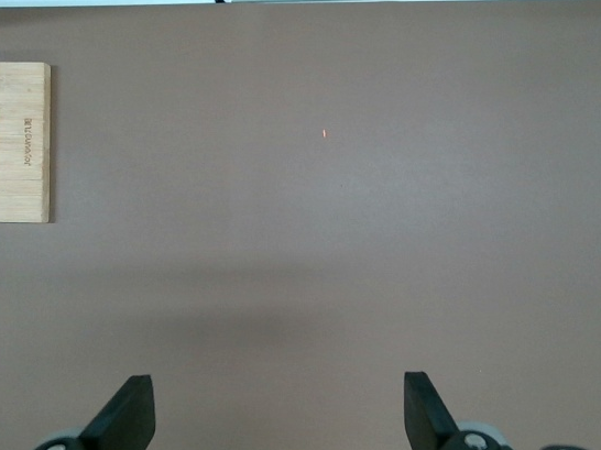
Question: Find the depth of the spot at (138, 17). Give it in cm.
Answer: 63.6

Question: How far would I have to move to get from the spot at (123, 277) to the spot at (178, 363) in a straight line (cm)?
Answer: 15.3

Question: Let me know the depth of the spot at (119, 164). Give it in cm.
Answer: 64.0

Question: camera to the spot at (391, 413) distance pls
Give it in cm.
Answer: 61.8

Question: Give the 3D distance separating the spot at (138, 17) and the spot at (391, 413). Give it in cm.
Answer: 69.7

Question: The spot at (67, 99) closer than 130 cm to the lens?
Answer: yes

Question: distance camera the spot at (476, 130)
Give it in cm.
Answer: 60.6

